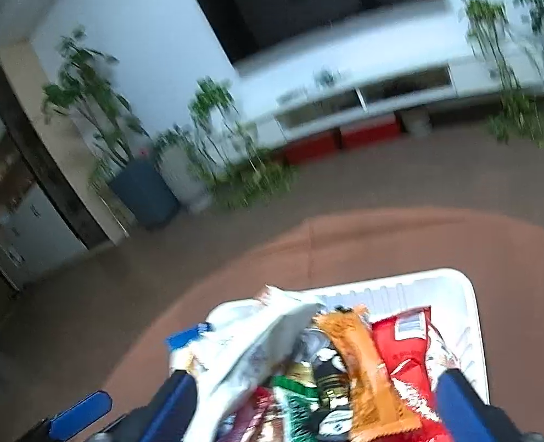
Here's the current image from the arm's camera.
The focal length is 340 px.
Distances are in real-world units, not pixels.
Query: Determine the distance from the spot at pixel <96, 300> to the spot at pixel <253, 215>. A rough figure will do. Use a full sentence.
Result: Taking depth into account, the spot at pixel <96, 300> and the spot at pixel <253, 215> are 4 feet apart.
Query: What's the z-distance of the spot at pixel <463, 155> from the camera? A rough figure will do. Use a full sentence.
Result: Seen from the camera, the spot at pixel <463, 155> lies at a depth of 5 feet.
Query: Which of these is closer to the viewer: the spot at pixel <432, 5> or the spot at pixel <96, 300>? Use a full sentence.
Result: In this photo, of the spot at pixel <432, 5> and the spot at pixel <96, 300>, the one closer to the camera is the spot at pixel <432, 5>.
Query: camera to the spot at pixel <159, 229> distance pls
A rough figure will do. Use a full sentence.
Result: From where the picture was taken, the spot at pixel <159, 229> is about 8 feet away.
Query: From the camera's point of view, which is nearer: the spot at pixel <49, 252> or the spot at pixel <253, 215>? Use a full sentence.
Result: The spot at pixel <49, 252> and the spot at pixel <253, 215> differ in depth, and the closer of them is the spot at pixel <253, 215>.
